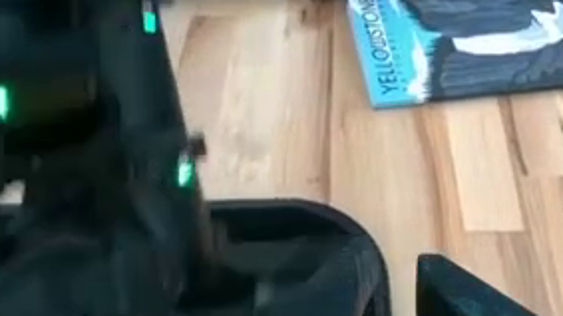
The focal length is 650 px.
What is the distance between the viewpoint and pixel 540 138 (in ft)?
1.624

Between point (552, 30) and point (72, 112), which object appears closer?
point (72, 112)

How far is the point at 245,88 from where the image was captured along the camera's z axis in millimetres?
563

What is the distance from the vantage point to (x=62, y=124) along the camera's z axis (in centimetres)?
21.0

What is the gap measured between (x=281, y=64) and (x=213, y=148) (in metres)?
0.115

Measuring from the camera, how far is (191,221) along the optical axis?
259 mm

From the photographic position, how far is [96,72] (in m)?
0.224

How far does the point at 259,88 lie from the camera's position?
0.561 meters

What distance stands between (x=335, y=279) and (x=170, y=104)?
0.575 feet

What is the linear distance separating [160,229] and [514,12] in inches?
18.68

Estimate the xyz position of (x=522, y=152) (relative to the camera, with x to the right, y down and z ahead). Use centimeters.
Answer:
(18.7, -0.5, 48.6)

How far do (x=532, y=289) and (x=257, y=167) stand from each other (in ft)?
0.709

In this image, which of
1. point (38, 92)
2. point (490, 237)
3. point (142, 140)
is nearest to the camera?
point (38, 92)

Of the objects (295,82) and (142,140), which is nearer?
(142,140)

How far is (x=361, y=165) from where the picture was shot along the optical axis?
1.605 feet

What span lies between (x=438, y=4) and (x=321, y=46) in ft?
0.409

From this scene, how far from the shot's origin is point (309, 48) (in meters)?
0.595

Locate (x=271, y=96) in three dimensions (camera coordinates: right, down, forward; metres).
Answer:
(-0.007, -0.052, 0.552)

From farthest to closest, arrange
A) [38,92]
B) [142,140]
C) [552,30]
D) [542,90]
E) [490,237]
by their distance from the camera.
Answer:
[552,30] → [542,90] → [490,237] → [142,140] → [38,92]

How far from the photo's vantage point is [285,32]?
61.5 cm

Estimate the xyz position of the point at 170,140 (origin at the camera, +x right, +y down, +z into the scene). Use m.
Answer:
(-0.042, -0.007, 0.252)

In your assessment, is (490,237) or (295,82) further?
(295,82)

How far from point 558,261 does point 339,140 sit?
18.7cm
